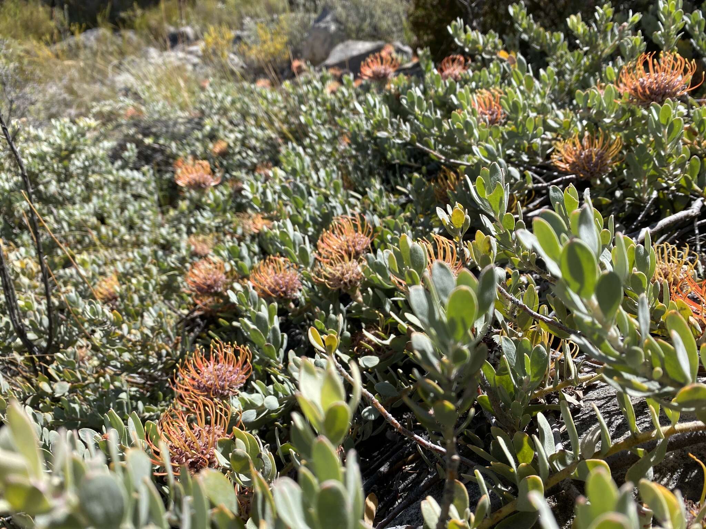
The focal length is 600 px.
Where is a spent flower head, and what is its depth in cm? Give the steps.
Position in the image: (276, 278)
Endpoints: (252, 270), (301, 287)
Apparent size = √((301 − 252)² + (287 − 270)²) = 52 px
Real size ≈ 8.3 cm
Depth = focal length × real size ÷ apparent size = 600 × 8.3 ÷ 52 = 95.8 cm
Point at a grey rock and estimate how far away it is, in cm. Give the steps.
Position in the image: (360, 53)
Endpoints: (321, 65), (408, 46)
Apparent size = √((408 − 321)² + (65 − 46)²) = 89 px
Real size ≈ 53.6 cm
Depth = focal length × real size ÷ apparent size = 600 × 53.6 ÷ 89 = 361.3 cm
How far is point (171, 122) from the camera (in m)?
2.603
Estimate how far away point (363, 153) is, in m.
1.486
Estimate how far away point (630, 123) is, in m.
0.984
